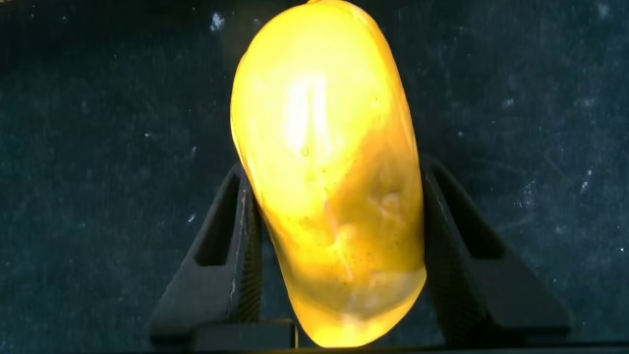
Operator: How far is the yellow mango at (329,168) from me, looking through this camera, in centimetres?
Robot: 7.5
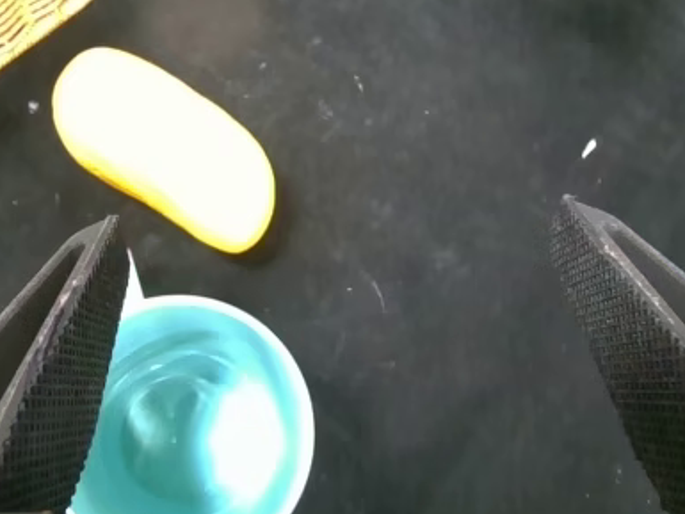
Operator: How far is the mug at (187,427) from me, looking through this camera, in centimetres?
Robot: 24.3
